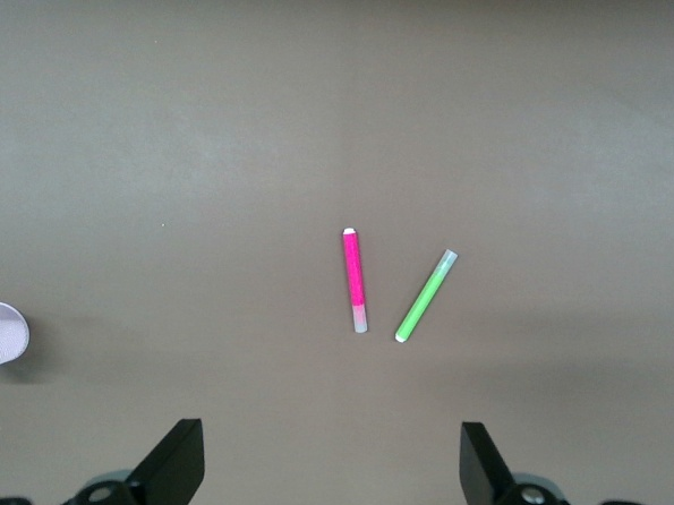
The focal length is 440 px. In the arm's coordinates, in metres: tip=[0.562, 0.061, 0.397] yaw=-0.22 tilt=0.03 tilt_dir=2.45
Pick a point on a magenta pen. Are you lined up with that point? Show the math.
Magenta pen: at (357, 282)
Where the gripper would land: (362, 289)
Error right in the image ~ -0.006 m
Error up in the image ~ 0.009 m
Image right, in the arm's axes = (cos(yaw), sin(yaw)) = (cos(-0.22), sin(-0.22)) = (0.976, -0.218)
Image up, in the arm's axes = (-sin(yaw), cos(yaw)) = (0.218, 0.976)
Move = error right * image right + error up * image up = -0.006 * (0.976, -0.218) + 0.009 * (0.218, 0.976) = (-0.004, 0.010) m
New position = tip + move = (0.562, 0.061) + (-0.004, 0.010) = (0.558, 0.071) m
Distance to move = sqrt((-0.004)**2 + 0.010**2) = 0.011 m
Lined up (within 0.02 m)? 0.011 < 0.02, so yes
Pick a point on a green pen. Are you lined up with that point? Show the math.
Green pen: at (425, 297)
Where the gripper would land: (362, 289)
Error right in the image ~ 0.080 m
Error up in the image ~ -0.012 m
Image right, in the arm's axes = (cos(yaw), sin(yaw)) = (cos(-0.22), sin(-0.22)) = (0.976, -0.218)
Image up, in the arm's axes = (-sin(yaw), cos(yaw)) = (0.218, 0.976)
Move = error right * image right + error up * image up = 0.080 * (0.976, -0.218) + (-0.012) * (0.218, 0.976) = (0.075, -0.029) m
New position = tip + move = (0.562, 0.061) + (0.075, -0.029) = (0.637, 0.032) m
Distance to move = sqrt(0.075**2 + (-0.029)**2) = 0.080 m
Lined up (within 0.02 m)? 0.080 >= 0.02, so no
